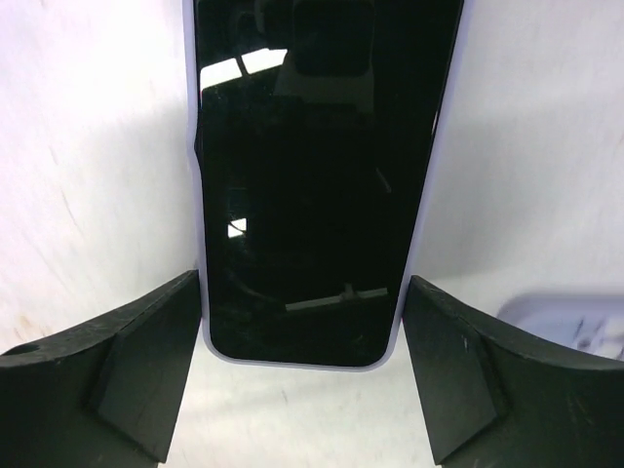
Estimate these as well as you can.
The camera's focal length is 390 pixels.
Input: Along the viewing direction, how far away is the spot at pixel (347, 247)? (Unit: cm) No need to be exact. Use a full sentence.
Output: The depth of the spot at pixel (347, 247) is 12 cm.
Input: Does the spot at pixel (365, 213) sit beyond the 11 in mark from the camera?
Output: no
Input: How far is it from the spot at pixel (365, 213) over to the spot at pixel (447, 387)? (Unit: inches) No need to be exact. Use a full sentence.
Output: The spot at pixel (447, 387) lies at a distance from the spot at pixel (365, 213) of about 2 in.
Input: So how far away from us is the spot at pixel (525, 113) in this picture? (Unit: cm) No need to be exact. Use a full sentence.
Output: The estimated depth of the spot at pixel (525, 113) from the camera is 13 cm.
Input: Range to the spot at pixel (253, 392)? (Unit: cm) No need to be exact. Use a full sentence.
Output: Looking through the camera, the spot at pixel (253, 392) is about 18 cm away.
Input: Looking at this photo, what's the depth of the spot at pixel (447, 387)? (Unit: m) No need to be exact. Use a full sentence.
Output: The spot at pixel (447, 387) appears at a camera distance of 0.10 m.
